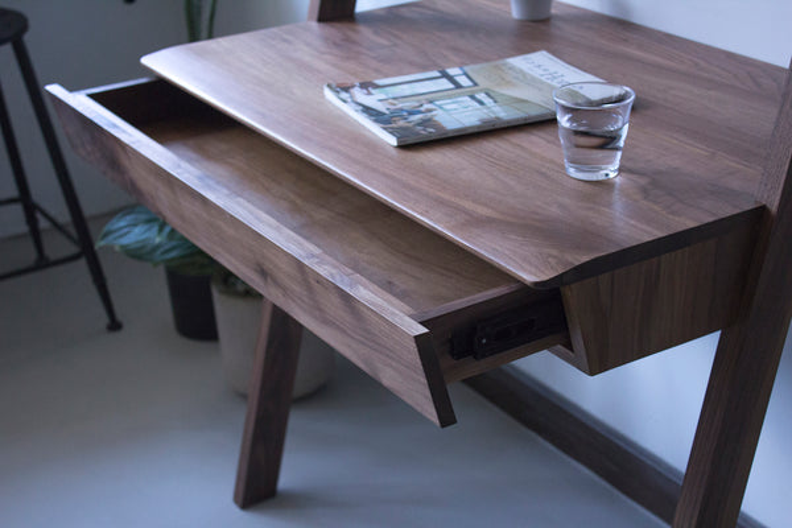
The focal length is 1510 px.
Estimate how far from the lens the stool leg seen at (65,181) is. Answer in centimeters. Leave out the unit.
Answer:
257.3
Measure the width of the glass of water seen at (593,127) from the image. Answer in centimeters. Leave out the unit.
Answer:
6.8
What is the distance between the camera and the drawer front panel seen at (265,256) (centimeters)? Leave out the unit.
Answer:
156.1
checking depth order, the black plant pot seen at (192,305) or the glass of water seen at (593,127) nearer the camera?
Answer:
glass of water
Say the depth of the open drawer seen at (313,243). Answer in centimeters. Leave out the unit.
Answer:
168.1
